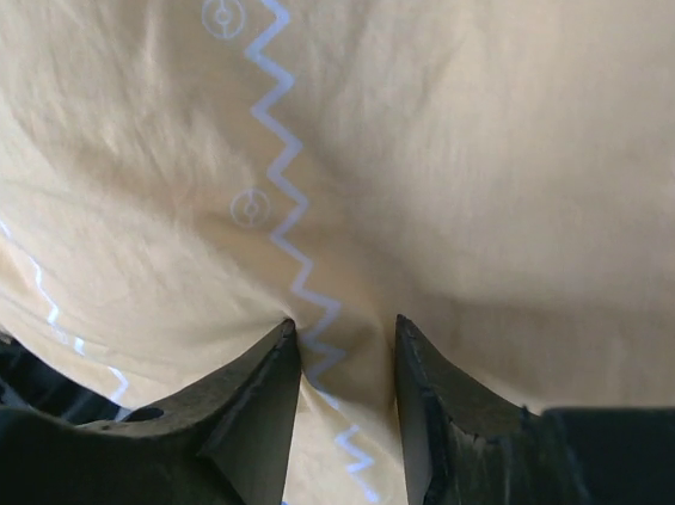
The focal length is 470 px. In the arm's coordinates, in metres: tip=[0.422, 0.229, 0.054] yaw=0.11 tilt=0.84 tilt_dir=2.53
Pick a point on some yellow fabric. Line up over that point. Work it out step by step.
Yellow fabric: at (494, 164)
Going straight down, the gripper lands at: (347, 328)
Gap right in the picture ≈ 0.037 m
Gap up in the picture ≈ 0.053 m
Picture right, in the arm's axes = (cos(yaw), sin(yaw)) = (cos(0.11), sin(0.11)) = (0.994, 0.110)
Picture up, in the arm's axes = (-sin(yaw), cos(yaw)) = (-0.110, 0.994)
Move = gap right × picture right + gap up × picture up = 0.037 × (0.994, 0.110) + 0.053 × (-0.110, 0.994) = (0.031, 0.057) m
Goal = tip + move = (0.422, 0.229) + (0.031, 0.057) = (0.453, 0.286) m
Length of the move = √(0.031² + 0.057²) = 0.065 m
Already lined up (within 0.02 m)? 0.065 ≥ 0.02, so no
